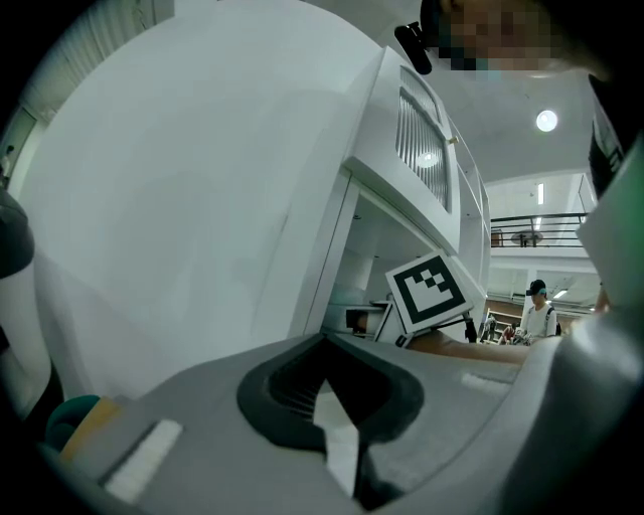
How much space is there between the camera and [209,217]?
265 mm

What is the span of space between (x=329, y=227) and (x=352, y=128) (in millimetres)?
123

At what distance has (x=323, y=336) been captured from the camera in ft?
0.333

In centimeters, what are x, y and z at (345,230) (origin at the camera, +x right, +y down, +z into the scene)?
(2.3, -2.7, 14.8)

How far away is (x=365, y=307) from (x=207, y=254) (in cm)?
30.3

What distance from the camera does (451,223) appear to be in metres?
0.236

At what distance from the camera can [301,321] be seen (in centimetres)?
13.1

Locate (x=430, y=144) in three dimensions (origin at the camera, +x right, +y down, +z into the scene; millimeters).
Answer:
(217, -231, 226)

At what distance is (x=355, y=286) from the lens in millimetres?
434

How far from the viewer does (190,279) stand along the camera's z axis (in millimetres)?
246

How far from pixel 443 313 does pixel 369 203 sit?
13.9 cm

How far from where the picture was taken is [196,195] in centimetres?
25.2

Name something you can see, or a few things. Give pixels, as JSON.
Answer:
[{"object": "person", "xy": [539, 314]}]

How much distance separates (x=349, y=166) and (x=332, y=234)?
0.076 metres

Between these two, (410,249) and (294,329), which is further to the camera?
(410,249)

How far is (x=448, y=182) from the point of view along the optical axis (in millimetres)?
249

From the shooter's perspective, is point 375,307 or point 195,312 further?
point 195,312

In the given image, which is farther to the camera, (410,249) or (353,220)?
(410,249)
